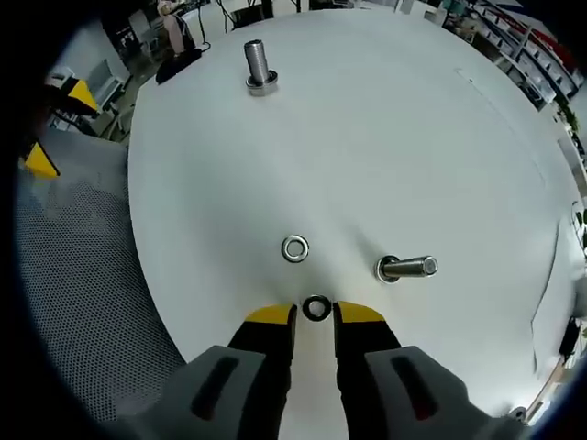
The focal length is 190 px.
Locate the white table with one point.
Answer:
(367, 137)

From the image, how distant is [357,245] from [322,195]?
4.5 centimetres

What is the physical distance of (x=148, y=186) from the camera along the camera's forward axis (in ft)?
0.532

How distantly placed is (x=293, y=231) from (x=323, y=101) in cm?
13.8

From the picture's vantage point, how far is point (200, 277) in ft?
0.436

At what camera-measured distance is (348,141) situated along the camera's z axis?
0.516 ft

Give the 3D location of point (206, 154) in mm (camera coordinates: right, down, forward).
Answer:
(-97, -63, 164)

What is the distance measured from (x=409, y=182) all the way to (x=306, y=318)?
133 millimetres

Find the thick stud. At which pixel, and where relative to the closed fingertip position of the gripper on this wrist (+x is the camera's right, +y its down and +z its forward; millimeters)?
(257, 63), offset (-62, -214, 19)

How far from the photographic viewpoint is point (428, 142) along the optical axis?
15.4cm

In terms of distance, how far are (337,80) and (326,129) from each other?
88 mm

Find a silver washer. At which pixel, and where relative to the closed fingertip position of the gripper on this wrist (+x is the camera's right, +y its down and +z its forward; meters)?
(294,247), offset (-0.019, -0.035, 0.008)

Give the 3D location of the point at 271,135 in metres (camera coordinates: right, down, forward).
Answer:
(-0.031, -0.077, 0.164)

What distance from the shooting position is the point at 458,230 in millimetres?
130

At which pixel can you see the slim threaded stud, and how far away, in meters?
[409, 268], 0.082 meters

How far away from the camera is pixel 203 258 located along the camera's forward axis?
0.450 ft

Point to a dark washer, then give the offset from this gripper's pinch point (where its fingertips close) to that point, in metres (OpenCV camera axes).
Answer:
(315,309), offset (-0.005, 0.007, -0.005)

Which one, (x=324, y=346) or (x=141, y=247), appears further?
(x=141, y=247)

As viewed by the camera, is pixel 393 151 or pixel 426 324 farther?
pixel 393 151

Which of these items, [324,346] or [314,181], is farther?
[314,181]

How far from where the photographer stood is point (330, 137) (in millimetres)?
159

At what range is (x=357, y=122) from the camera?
0.536 feet
